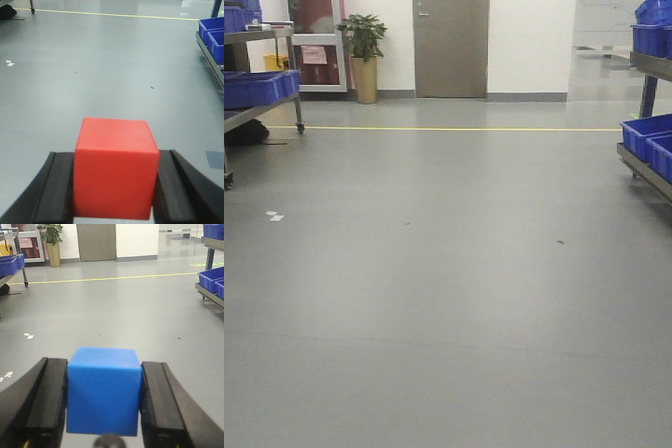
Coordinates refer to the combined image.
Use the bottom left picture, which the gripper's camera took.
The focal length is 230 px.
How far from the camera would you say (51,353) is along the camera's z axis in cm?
195.3

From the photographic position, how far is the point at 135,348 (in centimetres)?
197.2

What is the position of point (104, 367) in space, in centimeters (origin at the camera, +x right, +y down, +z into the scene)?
(-0.3, 1.4, 10.3)

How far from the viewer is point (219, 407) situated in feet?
4.60

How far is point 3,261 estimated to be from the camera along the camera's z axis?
3154 mm

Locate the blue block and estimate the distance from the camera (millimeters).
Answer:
(103,389), 105 millimeters

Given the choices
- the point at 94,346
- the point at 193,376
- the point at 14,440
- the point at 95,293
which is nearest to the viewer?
the point at 14,440

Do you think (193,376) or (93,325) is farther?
(93,325)

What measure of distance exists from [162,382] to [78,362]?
0.126ft

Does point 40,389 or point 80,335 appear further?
point 80,335

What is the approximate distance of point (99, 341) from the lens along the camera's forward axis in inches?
82.17

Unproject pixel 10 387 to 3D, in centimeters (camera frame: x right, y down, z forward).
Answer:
(-4.7, 2.4, 10.6)

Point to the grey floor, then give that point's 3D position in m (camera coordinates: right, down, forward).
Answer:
(141, 316), at (0.319, -0.206, 2.509)

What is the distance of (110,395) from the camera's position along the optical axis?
0.11 meters

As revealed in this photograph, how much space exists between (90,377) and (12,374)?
1808 millimetres

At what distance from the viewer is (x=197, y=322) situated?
2.34 m

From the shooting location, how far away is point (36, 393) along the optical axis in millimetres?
90

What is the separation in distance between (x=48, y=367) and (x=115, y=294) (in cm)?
313.0

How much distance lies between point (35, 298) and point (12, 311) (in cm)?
49.6
